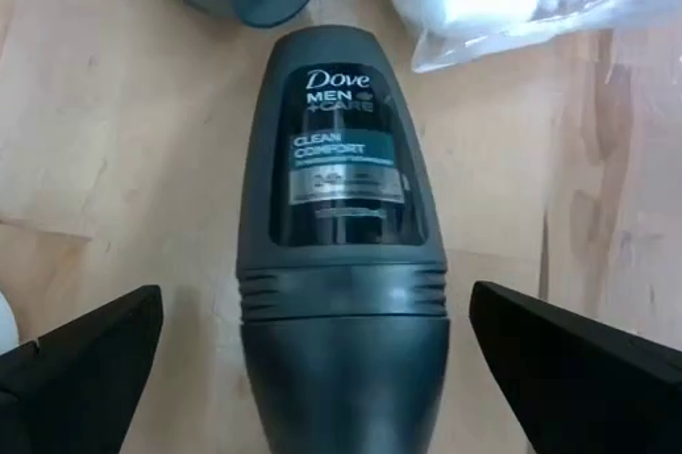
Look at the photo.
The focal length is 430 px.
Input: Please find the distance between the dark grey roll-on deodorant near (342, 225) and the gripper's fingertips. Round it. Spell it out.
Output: three centimetres
